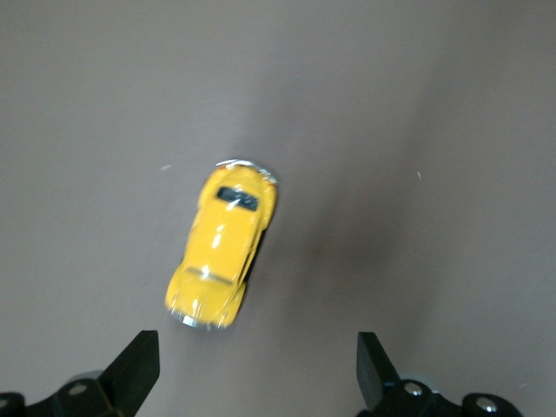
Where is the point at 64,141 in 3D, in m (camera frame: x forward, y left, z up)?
(0.221, 0.143, 0.047)

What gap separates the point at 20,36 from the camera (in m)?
0.215

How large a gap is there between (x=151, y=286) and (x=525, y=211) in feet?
0.872

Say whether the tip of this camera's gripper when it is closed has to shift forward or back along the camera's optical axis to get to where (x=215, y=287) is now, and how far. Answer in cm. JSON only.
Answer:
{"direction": "forward", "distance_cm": 3.6}

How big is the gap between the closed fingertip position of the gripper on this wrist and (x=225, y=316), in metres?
0.052

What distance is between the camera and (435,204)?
0.766 ft

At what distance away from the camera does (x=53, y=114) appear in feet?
0.720

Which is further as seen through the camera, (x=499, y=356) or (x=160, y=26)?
(x=499, y=356)

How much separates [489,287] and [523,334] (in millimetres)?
43

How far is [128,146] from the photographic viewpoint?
0.223m

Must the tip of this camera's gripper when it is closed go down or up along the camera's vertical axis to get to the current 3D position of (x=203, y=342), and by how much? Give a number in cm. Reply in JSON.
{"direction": "down", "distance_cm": 2.8}

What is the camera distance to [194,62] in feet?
0.724

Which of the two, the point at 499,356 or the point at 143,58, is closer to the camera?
the point at 143,58

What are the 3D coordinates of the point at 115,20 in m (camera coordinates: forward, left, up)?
(0.217, 0.107, 0.125)

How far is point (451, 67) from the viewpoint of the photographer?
228 millimetres

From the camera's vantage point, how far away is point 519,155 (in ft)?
0.766

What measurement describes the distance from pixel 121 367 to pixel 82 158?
0.515ft

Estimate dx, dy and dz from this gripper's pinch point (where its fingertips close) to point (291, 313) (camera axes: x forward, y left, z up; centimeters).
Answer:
(6.9, -1.8, -0.8)

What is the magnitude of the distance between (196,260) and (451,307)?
18.0 centimetres

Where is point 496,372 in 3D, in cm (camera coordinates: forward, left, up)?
(24.1, -15.6, -11.6)

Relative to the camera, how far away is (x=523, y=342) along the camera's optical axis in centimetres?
24.1

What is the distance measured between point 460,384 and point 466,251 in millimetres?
97

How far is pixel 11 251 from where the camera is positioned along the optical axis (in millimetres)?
224

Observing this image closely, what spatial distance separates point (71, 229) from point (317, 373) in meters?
0.196
